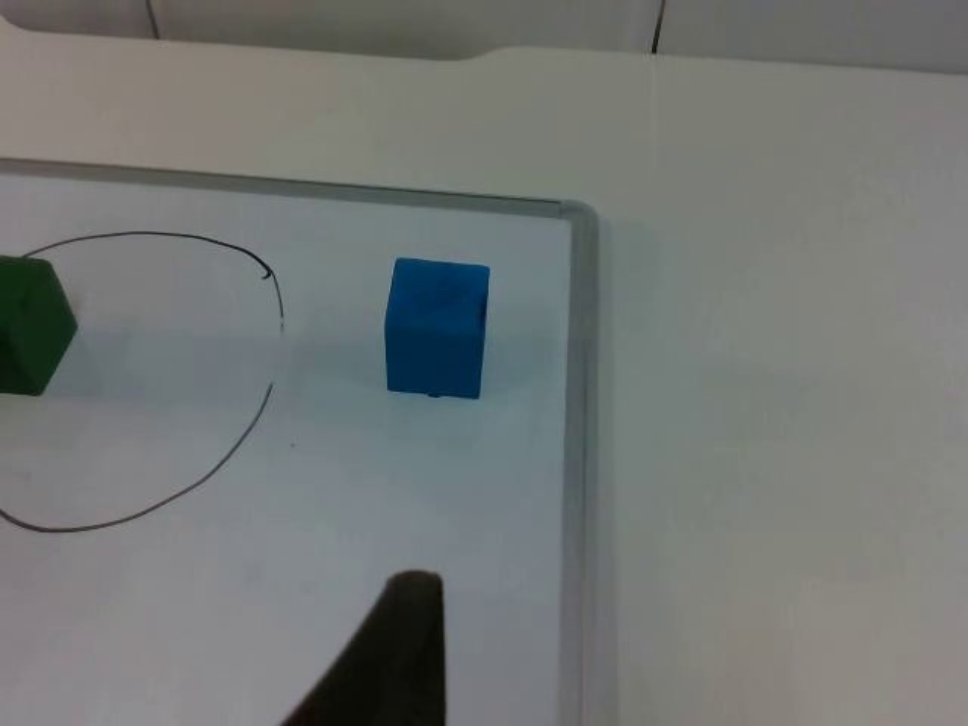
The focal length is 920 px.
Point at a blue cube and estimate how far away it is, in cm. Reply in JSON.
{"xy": [434, 325], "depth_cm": 44.2}
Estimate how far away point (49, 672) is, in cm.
37.9
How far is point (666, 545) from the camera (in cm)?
42.9
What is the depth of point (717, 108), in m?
0.669
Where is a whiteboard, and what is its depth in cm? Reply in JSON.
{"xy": [203, 611], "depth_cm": 39.7}
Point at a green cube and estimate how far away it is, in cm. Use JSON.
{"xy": [38, 325], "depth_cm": 44.6}
